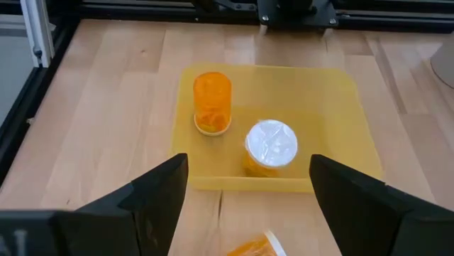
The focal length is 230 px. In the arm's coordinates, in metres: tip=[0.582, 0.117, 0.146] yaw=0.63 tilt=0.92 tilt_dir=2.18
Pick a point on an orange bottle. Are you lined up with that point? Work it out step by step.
Orange bottle: pixel (211, 82)
Going straight down, the gripper lands at: (233, 223)
Error right in the image: about -0.024 m
Error up in the image: about 0.121 m
Image right, in the arm's axes = (cos(yaw), sin(yaw)) = (cos(0.63), sin(0.63)) = (0.808, 0.589)
Image up, in the arm's axes = (-sin(yaw), cos(yaw)) = (-0.589, 0.808)
Move = error right * image right + error up * image up = -0.024 * (0.808, 0.589) + 0.121 * (-0.589, 0.808) = (-0.091, 0.084) m
New position = tip + move = (0.582, 0.117) + (-0.091, 0.084) = (0.491, 0.201) m
Distance to move = sqrt((-0.091)^2 + 0.084^2) = 0.124 m
Lined up (within 0.02 m)? 0.124 >= 0.02, so no
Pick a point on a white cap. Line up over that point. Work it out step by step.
White cap: pixel (272, 141)
Going straight down, the gripper lands at: (233, 223)
Error right in the image: about 0.032 m
Error up in the image: about 0.058 m
Image right, in the arm's axes = (cos(yaw), sin(yaw)) = (cos(0.63), sin(0.63)) = (0.808, 0.589)
Image up, in the arm's axes = (-sin(yaw), cos(yaw)) = (-0.589, 0.808)
Move = error right * image right + error up * image up = 0.032 * (0.808, 0.589) + 0.058 * (-0.589, 0.808) = (-0.008, 0.066) m
New position = tip + move = (0.582, 0.117) + (-0.008, 0.066) = (0.574, 0.183) m
Distance to move = sqrt((-0.008)^2 + 0.066^2) = 0.066 m
Lined up to begin with (within 0.02 m)? 0.066 >= 0.02, so no
